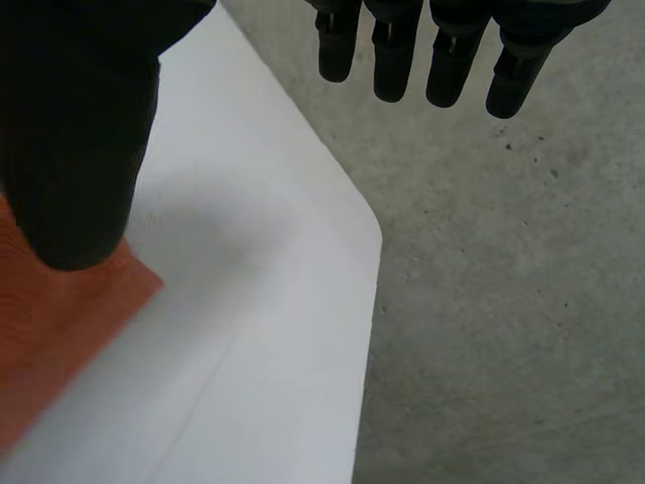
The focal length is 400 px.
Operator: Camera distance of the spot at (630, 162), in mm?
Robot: I'd say 516 millimeters.
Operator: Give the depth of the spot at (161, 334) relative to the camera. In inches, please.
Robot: I'd say 7.9 inches.
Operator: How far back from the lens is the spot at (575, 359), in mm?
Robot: That's 669 millimeters.
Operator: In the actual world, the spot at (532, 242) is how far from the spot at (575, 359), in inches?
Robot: Estimated: 9.6 inches.
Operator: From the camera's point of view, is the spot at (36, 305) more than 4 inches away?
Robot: Yes.
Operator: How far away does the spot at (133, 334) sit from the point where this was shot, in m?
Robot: Close to 0.189 meters.
